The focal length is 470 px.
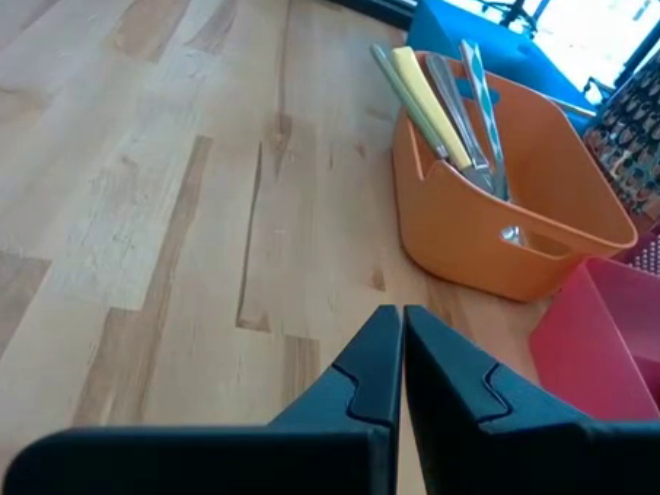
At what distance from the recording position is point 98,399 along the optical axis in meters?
0.193

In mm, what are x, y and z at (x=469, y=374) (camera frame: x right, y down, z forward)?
(21, 19, 71)

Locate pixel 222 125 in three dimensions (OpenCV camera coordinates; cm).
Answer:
(-7.8, -8.9, 35.5)

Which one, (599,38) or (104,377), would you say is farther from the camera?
(599,38)

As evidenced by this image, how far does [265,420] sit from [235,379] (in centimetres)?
2.3

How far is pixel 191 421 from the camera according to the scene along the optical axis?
199mm

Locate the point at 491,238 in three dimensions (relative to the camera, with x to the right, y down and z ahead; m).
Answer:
(0.095, -0.006, 0.273)

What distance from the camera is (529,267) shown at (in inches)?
11.38

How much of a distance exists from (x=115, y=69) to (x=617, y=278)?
376 mm

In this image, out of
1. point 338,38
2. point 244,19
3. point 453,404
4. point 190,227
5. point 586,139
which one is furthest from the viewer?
point 338,38

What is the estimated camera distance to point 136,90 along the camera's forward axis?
13.68 inches

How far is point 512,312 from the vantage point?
318mm

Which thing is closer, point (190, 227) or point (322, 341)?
point (322, 341)

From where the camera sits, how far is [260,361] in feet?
0.750

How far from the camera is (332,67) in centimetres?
50.0

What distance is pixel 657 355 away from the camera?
326mm

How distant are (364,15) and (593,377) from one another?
23.46 inches

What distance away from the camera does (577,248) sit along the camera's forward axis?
27.1cm

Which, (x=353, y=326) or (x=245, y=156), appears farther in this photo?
(x=245, y=156)

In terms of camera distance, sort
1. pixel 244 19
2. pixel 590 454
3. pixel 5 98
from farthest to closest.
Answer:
pixel 244 19, pixel 5 98, pixel 590 454

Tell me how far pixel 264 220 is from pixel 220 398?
12.2cm

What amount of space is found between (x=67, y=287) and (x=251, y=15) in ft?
1.328

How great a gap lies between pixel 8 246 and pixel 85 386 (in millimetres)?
81
